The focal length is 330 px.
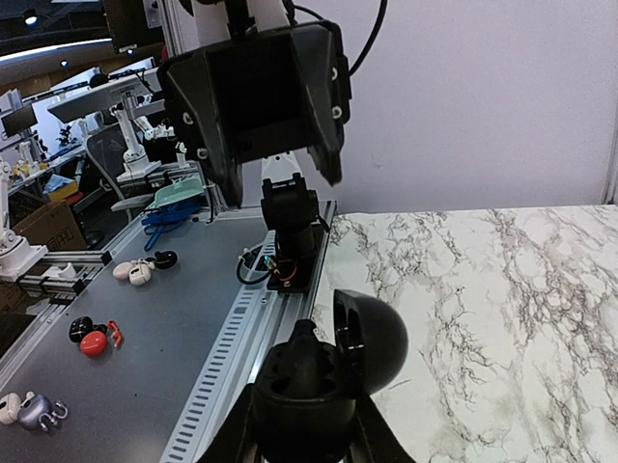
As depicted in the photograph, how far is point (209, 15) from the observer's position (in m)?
0.188

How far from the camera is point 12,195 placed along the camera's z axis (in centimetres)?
225.4

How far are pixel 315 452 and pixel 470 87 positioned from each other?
711mm

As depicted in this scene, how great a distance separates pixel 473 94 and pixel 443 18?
0.167 meters

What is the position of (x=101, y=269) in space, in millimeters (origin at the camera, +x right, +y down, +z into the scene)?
(-457, 92, 668)

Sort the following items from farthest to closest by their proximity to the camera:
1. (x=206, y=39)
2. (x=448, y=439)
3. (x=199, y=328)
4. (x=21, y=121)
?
1. (x=21, y=121)
2. (x=199, y=328)
3. (x=448, y=439)
4. (x=206, y=39)

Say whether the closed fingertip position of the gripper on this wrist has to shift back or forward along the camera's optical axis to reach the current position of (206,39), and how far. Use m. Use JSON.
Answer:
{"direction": "forward", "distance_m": 0.106}

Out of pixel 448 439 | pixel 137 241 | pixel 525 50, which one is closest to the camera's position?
pixel 448 439

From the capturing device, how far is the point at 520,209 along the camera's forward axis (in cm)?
60.8

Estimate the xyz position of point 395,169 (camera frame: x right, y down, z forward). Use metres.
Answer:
(0.208, -0.133, 0.708)

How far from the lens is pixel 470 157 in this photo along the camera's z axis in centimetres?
65.4

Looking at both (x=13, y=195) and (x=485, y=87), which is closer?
(x=485, y=87)

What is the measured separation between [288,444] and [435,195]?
28.93 inches

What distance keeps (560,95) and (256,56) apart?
732mm

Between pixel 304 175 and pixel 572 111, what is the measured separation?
25.73 inches

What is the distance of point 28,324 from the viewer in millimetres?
522

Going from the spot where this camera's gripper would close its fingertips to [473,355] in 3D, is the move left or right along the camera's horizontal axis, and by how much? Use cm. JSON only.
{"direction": "right", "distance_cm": 20.8}

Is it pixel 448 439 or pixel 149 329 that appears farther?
pixel 149 329

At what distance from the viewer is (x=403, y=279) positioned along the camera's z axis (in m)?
0.497

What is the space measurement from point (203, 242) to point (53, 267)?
0.450 meters

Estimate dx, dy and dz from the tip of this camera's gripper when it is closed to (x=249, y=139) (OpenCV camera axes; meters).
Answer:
(-0.030, -0.102, 0.086)

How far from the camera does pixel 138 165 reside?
48.30 inches

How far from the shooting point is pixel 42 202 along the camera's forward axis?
2342mm

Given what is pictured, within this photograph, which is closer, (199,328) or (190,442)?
(190,442)

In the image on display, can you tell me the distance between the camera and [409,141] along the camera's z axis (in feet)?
2.201

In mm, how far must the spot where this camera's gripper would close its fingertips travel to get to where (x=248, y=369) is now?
332

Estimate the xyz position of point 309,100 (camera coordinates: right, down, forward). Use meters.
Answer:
(0.003, -0.049, 0.121)
